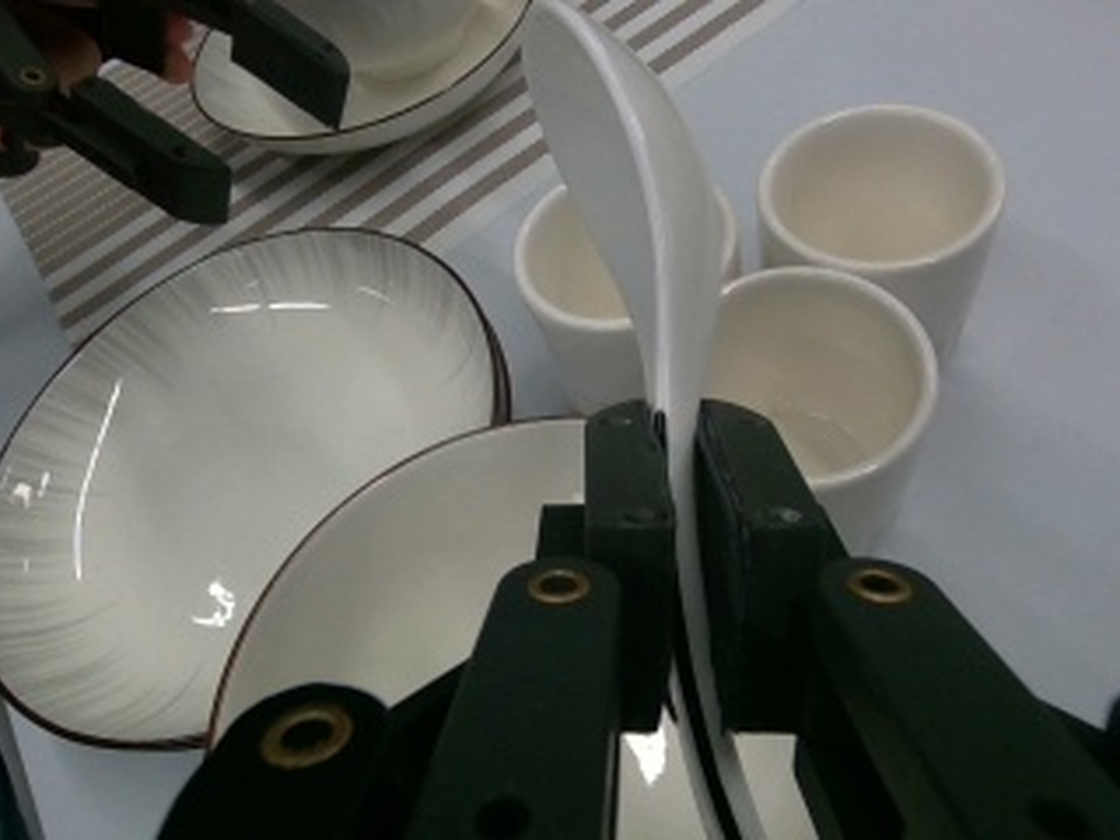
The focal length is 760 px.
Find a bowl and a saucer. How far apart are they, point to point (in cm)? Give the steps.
Bowl: at (306, 358), depth: about 28.9 cm
Saucer: at (243, 103), depth: about 37.9 cm
Difference across the image: about 15.2 cm
Depth difference = 37.9 - 28.9 = 9.0 cm
Straight-line distance = sqrt(difference across the image^2 + depth difference^2) = sqrt(15.2^2 + 9.0^2) = 17.7 cm
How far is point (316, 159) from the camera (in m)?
0.372
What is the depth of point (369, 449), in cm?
26.3
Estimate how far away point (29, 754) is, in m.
0.245
